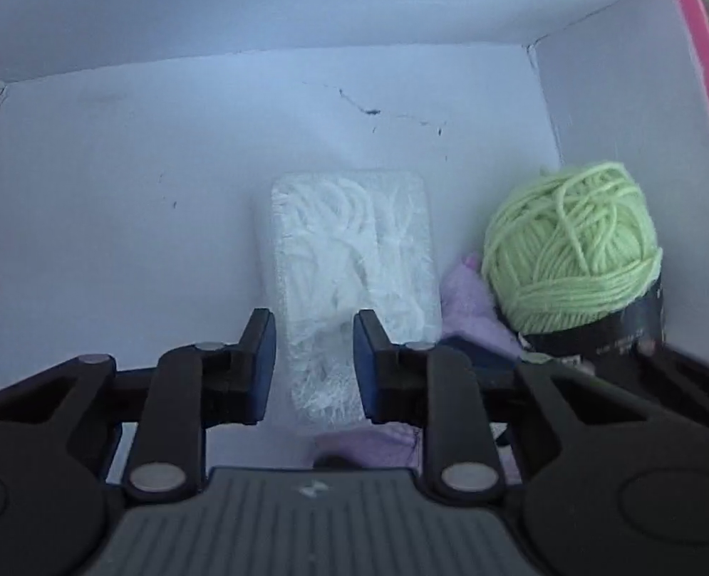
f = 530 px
Question: What is the distance between the camera and the point at [12, 301]?
Answer: The depth is 159 mm.

Question: What distance is the point at [360, 71] from the camera at?
Answer: It's roughly 216 mm from the lens.

Question: Between the point at [478, 90] and the point at [233, 302], which is nearer the lens?
Answer: The nearer one is the point at [233, 302].

